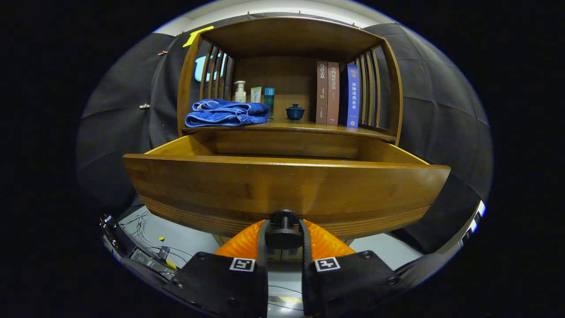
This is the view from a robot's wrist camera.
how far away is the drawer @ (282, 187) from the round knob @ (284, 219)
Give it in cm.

3.7 centimetres.

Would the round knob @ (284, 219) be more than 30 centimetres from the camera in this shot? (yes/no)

No.

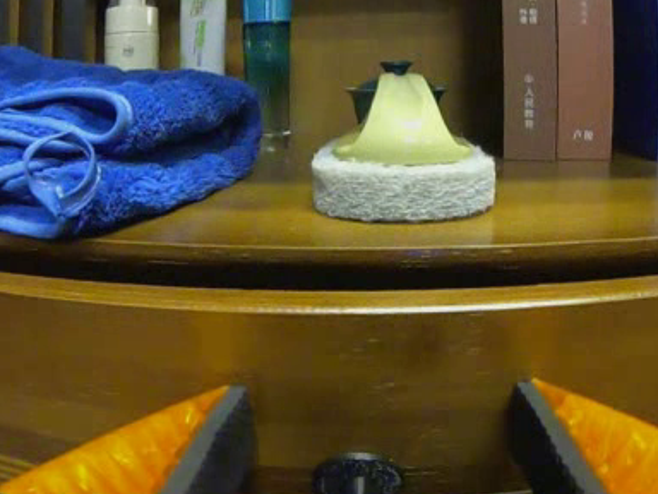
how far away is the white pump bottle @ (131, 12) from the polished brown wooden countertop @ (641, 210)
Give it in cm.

38.3 centimetres.

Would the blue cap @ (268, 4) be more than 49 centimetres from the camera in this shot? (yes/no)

No.

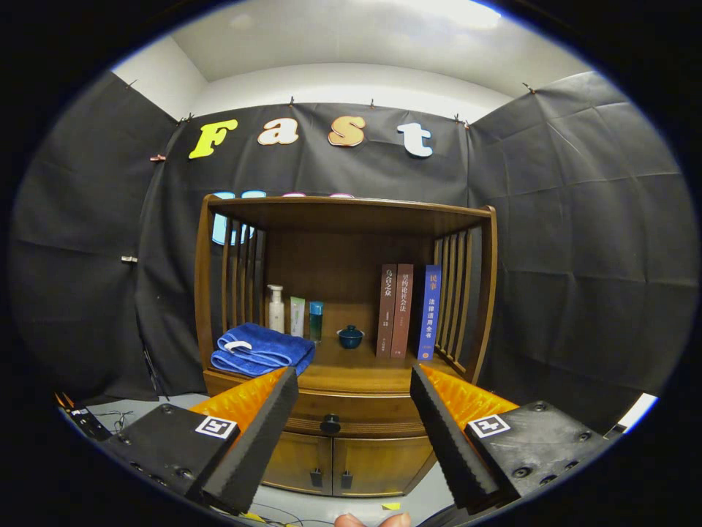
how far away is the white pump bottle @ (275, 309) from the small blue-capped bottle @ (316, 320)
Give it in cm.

11.8 centimetres.

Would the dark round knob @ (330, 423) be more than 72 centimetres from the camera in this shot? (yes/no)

No.

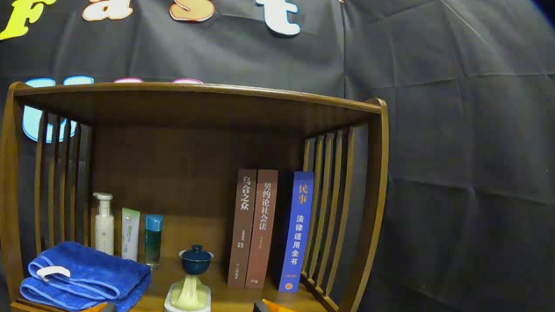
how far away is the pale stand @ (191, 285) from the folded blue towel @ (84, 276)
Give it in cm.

17.1 centimetres.

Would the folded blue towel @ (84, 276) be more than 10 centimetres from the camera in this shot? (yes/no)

Yes.

